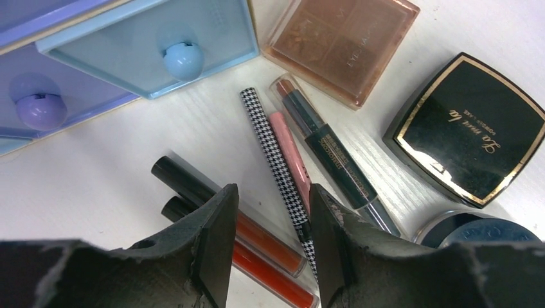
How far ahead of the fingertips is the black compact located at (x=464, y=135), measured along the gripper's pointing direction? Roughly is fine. Around 2cm forward.
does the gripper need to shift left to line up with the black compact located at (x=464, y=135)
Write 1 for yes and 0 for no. 0
